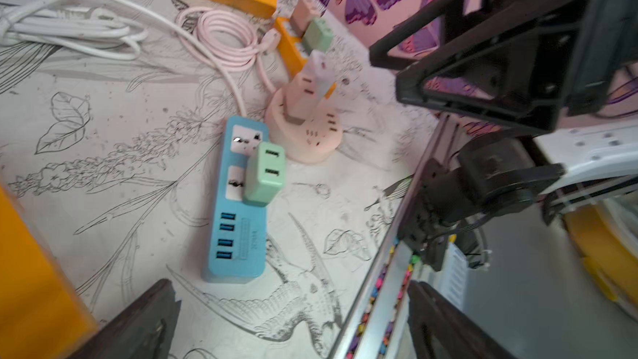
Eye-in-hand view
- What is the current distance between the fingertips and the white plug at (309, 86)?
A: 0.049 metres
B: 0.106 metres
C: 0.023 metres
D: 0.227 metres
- D
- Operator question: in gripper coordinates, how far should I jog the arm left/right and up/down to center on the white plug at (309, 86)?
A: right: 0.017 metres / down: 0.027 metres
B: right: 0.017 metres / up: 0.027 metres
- B
